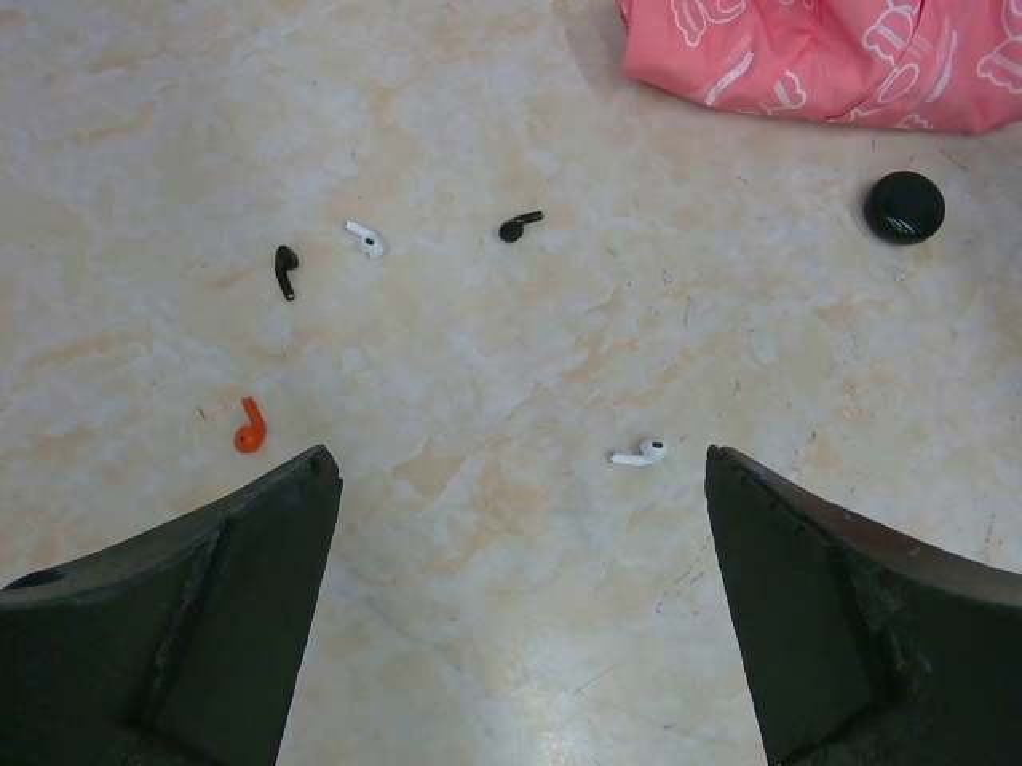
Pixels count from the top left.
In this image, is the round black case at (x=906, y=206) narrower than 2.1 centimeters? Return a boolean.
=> False
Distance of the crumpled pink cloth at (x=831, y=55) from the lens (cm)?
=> 38.3 centimeters.
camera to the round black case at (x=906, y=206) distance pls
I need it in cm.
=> 39.3 centimeters.
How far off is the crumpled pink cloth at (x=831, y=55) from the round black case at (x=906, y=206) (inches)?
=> 4.2 inches.
